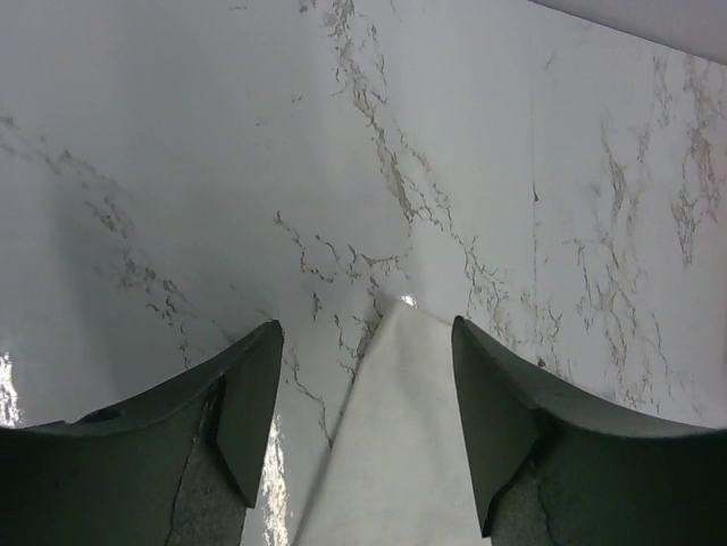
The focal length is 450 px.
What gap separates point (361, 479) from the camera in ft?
0.570

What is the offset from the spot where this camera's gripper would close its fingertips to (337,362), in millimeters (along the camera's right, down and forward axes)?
(-10, 14, 16)

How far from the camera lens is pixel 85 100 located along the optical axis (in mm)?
121

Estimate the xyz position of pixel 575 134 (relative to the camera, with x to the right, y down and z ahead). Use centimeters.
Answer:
(10.6, -7.2, 22.7)

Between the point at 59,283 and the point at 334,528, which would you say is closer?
the point at 59,283

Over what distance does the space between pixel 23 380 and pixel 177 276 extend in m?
0.047

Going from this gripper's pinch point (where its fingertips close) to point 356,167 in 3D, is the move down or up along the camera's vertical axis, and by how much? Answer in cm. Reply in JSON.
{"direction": "up", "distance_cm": 5.8}

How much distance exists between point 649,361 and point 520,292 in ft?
0.425

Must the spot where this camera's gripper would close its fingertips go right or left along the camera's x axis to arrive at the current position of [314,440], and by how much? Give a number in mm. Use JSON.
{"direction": "left", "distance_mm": 19}

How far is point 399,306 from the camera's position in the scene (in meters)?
0.178

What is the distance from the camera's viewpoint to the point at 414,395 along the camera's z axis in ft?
0.605

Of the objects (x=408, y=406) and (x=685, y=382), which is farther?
(x=685, y=382)

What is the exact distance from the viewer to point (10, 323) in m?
0.115

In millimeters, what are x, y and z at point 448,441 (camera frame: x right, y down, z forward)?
(35, 74, 196)

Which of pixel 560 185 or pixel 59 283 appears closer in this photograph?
pixel 59 283

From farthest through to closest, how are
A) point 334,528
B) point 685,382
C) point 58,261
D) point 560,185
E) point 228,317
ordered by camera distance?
point 685,382 → point 560,185 → point 334,528 → point 228,317 → point 58,261

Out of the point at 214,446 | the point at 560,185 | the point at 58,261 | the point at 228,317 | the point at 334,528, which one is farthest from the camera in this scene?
the point at 560,185

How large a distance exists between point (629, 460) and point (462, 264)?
149mm

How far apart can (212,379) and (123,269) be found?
0.188 feet

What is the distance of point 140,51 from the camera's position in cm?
12.7

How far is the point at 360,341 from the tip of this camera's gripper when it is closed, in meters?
0.022

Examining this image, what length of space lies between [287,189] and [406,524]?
14.5 centimetres

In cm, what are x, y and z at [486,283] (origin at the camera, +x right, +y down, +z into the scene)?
(5.3, 0.4, 20.1)

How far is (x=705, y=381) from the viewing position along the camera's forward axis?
12.54 inches

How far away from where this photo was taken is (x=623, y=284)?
25.7cm

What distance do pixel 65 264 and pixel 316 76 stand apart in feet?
0.323

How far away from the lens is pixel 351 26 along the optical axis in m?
0.160
